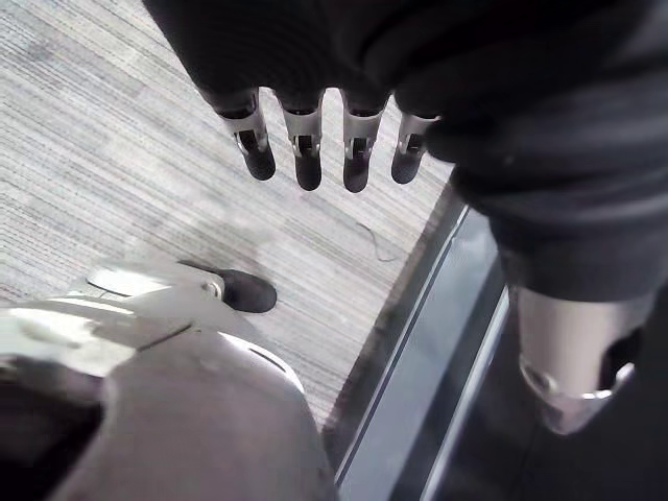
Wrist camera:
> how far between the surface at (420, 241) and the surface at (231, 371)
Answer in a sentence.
Measured point to point, the surface at (420, 241) and the surface at (231, 371) are 53.6 centimeters apart.
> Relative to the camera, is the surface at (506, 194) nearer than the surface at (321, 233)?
Yes
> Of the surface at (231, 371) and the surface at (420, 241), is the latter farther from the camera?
Yes
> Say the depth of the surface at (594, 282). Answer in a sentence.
The distance from the camera to the surface at (594, 282) comes out to 6.3 centimeters.
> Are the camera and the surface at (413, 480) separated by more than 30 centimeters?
Yes
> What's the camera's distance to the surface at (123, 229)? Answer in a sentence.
From where the picture was taken, the surface at (123, 229) is about 49.7 centimeters away.
